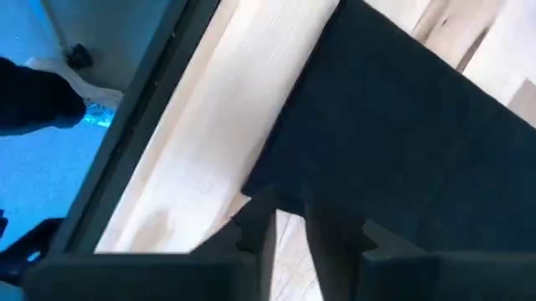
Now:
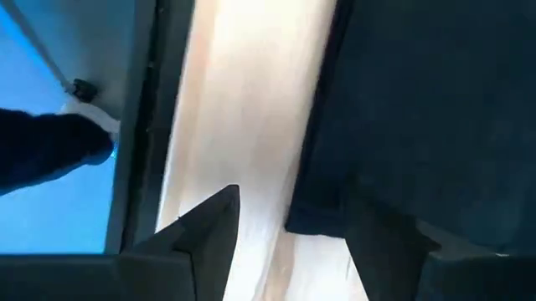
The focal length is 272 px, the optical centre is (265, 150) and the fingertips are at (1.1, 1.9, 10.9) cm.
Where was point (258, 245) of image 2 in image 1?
[215, 202]
